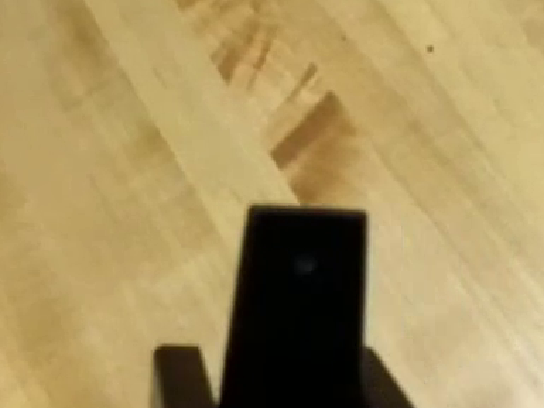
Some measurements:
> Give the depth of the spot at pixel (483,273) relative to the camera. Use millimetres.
About 311 millimetres.
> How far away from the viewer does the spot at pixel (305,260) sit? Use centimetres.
About 15.2 centimetres.
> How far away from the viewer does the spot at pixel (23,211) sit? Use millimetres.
About 363 millimetres.
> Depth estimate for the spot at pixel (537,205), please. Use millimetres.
About 312 millimetres.
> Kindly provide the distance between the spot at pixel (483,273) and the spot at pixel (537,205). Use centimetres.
About 2.4 centimetres.
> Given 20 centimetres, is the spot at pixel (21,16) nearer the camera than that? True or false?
False.
